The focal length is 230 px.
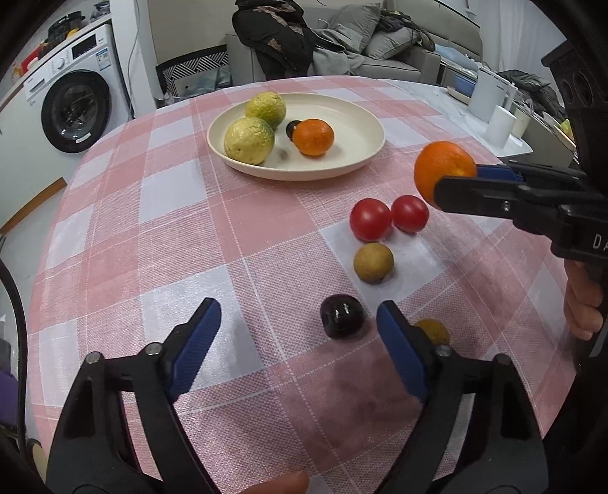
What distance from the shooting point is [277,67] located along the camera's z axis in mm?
855

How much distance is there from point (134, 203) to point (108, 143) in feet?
0.852

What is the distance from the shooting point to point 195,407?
105 mm

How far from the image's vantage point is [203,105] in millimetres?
360

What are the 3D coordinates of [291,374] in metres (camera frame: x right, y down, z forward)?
(-0.004, 0.081, 0.122)

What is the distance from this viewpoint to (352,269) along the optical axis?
16.5 cm

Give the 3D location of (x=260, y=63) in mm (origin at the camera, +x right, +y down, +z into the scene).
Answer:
(-178, -822, 858)

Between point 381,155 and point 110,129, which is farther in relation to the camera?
point 110,129

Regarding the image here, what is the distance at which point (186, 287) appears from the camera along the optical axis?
0.507 ft

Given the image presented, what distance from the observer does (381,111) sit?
0.340 m

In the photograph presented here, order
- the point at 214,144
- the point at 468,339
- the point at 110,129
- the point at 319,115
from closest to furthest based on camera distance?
the point at 468,339 < the point at 214,144 < the point at 319,115 < the point at 110,129

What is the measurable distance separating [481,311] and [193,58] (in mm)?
2054

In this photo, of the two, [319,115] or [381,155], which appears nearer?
[381,155]

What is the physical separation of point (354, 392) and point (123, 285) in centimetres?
18.9

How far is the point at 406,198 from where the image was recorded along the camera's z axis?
0.167m

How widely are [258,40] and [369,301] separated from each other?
3.640ft

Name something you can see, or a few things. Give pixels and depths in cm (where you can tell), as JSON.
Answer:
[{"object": "tan round fruit", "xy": [374, 262], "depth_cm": 14.3}, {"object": "white side table", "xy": [476, 130], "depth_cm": 57.3}, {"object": "dark plum", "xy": [342, 316], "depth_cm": 12.1}, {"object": "plate", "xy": [354, 129], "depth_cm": 27.3}, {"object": "small yellowish fruit", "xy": [431, 330]}]

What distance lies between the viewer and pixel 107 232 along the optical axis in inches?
7.24
